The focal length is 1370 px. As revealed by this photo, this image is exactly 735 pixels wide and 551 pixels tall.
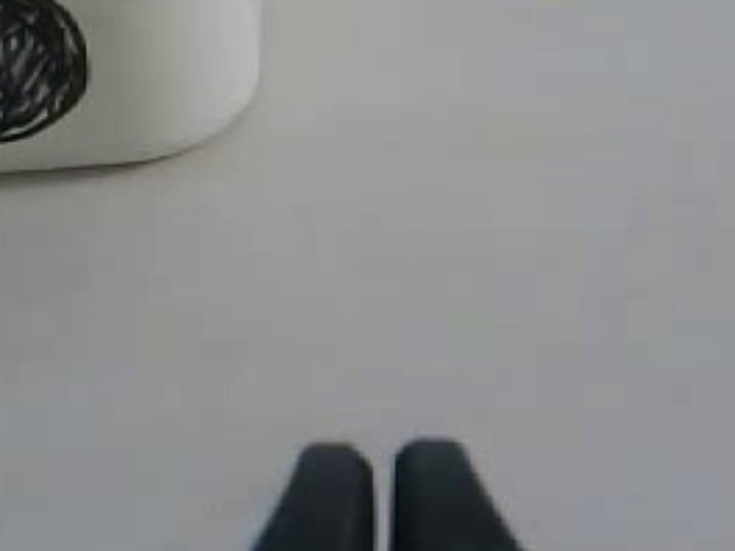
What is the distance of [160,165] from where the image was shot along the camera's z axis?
18.64 inches

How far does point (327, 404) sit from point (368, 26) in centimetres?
21.0

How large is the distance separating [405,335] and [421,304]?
14mm

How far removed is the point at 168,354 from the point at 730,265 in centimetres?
16.9

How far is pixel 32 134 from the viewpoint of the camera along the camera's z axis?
0.456m

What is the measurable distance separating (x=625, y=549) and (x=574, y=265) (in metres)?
0.108

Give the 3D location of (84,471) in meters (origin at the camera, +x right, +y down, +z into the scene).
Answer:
(-0.074, 0.051, 0.366)

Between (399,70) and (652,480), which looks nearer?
(652,480)

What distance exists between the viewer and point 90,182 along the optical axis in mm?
468

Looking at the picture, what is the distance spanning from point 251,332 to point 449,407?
66 mm

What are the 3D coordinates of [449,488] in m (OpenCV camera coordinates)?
(0.006, 0.017, 0.109)

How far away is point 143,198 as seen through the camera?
459 mm

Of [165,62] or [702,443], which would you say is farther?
[165,62]

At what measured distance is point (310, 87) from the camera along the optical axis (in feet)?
1.665

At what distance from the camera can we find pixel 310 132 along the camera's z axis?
483 millimetres

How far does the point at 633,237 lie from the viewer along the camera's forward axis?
425 millimetres

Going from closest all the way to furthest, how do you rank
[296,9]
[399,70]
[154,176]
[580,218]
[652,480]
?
[652,480] → [580,218] → [154,176] → [399,70] → [296,9]

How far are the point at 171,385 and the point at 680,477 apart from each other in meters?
0.141

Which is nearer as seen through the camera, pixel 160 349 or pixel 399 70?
pixel 160 349

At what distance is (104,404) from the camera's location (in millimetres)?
385

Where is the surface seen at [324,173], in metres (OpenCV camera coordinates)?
(-0.015, -0.034, 0.463)

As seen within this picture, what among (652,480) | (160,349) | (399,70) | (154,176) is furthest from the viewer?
(399,70)

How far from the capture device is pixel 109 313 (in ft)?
1.360
